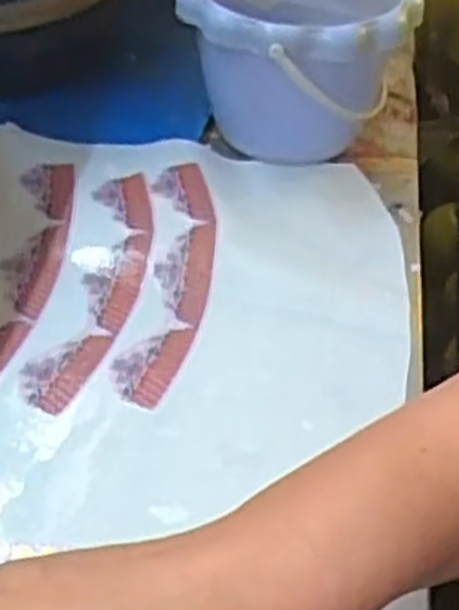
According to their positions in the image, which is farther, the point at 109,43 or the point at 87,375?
the point at 109,43

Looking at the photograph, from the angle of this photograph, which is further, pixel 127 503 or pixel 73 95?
pixel 73 95

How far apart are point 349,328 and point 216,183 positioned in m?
0.163

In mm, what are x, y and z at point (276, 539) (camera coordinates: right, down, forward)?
(14, 69, 273)

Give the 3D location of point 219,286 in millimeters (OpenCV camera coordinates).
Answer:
(-5, -11, 564)

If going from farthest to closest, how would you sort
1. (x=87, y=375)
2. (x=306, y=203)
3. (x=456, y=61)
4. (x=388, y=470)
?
(x=456, y=61)
(x=306, y=203)
(x=87, y=375)
(x=388, y=470)

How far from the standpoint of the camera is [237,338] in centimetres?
53.5

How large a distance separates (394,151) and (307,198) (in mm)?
96

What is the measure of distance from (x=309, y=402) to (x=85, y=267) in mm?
167

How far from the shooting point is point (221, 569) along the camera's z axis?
0.857 feet

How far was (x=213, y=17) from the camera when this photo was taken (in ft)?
1.932

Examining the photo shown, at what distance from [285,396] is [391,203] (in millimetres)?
207

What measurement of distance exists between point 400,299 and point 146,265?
0.509 ft

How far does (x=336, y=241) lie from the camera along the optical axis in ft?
1.991

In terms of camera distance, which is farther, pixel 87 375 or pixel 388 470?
pixel 87 375

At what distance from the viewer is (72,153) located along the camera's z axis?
65.7 centimetres

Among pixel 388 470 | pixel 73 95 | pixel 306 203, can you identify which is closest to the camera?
pixel 388 470

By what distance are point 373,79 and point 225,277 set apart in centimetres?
17.0

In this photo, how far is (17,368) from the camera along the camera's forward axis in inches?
20.20

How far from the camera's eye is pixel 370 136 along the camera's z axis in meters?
0.711

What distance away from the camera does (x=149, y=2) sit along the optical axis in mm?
852

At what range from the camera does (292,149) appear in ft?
2.169

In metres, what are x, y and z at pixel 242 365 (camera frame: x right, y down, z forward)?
(0.007, 0.033, 0.519)
